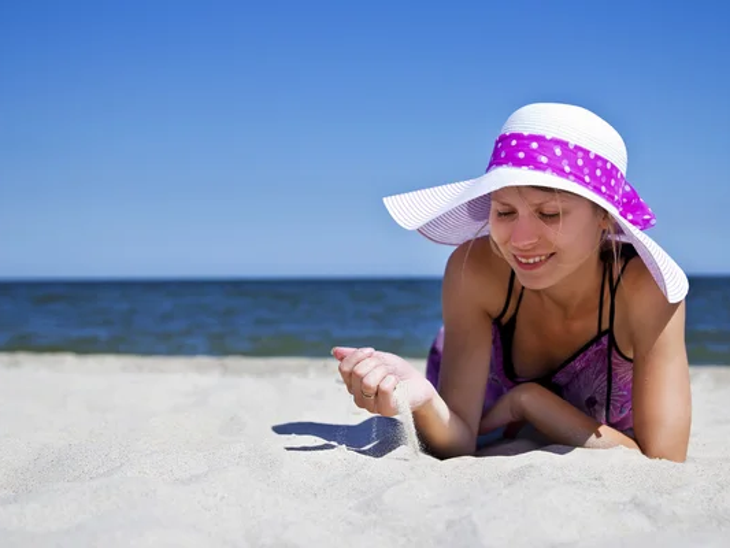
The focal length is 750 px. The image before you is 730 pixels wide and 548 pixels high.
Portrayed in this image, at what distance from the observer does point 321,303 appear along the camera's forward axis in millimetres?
24007

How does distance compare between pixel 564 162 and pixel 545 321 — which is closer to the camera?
pixel 564 162

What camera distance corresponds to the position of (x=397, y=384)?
241 cm

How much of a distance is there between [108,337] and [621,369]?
1042 cm

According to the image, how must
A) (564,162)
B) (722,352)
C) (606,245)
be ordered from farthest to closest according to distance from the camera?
1. (722,352)
2. (606,245)
3. (564,162)

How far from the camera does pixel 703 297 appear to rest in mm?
24716

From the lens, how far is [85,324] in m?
14.5

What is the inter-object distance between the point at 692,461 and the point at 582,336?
23.1 inches

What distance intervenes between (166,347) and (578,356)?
27.5 ft

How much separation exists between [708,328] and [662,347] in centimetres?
1124

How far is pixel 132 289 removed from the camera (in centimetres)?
4193

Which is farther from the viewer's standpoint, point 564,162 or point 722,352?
point 722,352

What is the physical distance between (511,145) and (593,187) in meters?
0.30

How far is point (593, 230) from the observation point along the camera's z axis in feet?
8.14

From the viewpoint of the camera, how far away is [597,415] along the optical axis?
312cm

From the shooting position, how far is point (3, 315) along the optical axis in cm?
1745

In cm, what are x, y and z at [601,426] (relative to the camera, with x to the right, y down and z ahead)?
(87, 56, 273)

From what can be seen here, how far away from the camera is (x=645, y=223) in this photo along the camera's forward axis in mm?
2584

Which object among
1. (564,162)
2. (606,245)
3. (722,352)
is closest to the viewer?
(564,162)

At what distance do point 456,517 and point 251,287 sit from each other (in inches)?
1731

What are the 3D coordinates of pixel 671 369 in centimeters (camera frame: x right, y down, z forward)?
(106, 33, 256)

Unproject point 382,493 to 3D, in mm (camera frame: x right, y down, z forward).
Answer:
(48, 593, 2017)

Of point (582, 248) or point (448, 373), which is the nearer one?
point (582, 248)
